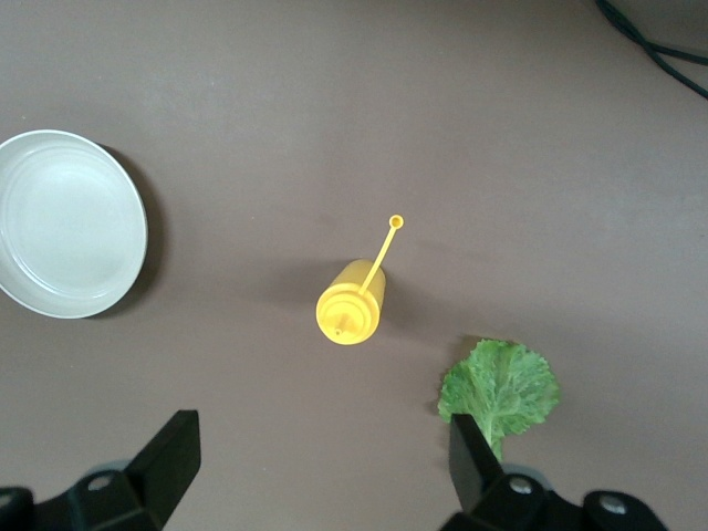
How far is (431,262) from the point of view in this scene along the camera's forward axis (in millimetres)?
445

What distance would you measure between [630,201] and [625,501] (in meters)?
0.40

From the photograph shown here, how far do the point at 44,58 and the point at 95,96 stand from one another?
0.217 ft

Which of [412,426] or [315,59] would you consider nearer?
[315,59]

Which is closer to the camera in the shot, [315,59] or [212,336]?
[315,59]

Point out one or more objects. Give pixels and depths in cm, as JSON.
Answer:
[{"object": "lettuce leaf", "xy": [499, 389], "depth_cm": 44.0}]

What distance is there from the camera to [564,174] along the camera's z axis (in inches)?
16.50

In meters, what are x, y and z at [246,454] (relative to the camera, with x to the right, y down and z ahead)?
(-0.130, 0.219, 0.500)

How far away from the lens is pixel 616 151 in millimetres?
411

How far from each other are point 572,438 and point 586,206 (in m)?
0.25

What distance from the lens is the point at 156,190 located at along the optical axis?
0.46 m

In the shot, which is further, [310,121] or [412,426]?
[412,426]

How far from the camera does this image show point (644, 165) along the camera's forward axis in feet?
1.35

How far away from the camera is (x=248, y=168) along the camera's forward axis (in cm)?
44.8

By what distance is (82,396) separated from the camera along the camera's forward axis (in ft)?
1.67

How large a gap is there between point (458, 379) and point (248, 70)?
0.39m

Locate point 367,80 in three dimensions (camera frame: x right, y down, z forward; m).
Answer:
(0.011, -0.185, 0.423)

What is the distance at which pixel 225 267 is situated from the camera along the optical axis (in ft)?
1.53
